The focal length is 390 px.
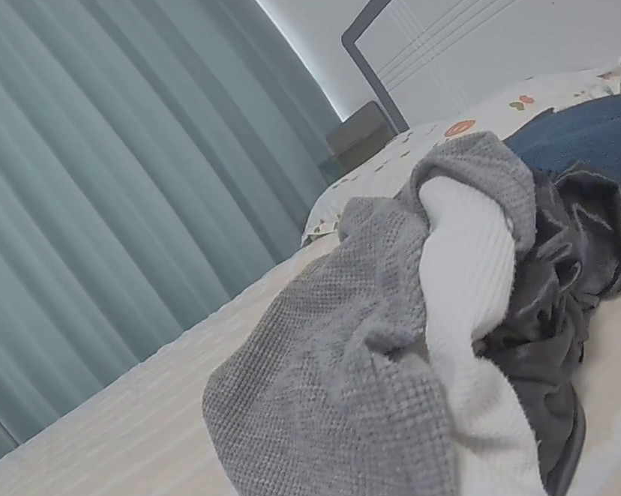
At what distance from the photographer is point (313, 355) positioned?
17.7 cm

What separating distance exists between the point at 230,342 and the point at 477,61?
33.07 inches

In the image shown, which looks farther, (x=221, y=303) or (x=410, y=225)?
(x=221, y=303)

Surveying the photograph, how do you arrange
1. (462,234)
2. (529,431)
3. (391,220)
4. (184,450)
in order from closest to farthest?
(529,431) → (462,234) → (391,220) → (184,450)

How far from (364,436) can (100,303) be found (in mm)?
1306

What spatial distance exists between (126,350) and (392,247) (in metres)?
1.283

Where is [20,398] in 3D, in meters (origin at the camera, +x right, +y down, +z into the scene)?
(-1.032, 0.505, 1.066)

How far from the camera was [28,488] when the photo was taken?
415 mm

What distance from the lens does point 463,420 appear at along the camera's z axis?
11.9 cm

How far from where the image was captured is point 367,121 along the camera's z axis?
1.331 meters

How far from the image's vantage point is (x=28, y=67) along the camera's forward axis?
3.790ft

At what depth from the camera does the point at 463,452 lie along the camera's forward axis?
4.55 inches

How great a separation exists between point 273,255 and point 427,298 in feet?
4.338

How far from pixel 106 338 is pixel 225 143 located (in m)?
0.820

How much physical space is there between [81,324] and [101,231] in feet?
1.104

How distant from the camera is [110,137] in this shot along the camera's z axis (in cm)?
125.6

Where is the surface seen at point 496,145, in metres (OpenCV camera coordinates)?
(0.099, -0.056, 0.212)

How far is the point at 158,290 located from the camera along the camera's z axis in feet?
4.202

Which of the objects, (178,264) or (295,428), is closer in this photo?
(295,428)

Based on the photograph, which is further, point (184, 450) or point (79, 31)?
point (79, 31)

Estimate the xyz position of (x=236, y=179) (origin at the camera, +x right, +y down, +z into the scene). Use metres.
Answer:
(-0.256, -0.251, 1.422)

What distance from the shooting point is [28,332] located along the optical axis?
3.604ft

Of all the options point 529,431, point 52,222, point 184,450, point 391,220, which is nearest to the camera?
point 529,431
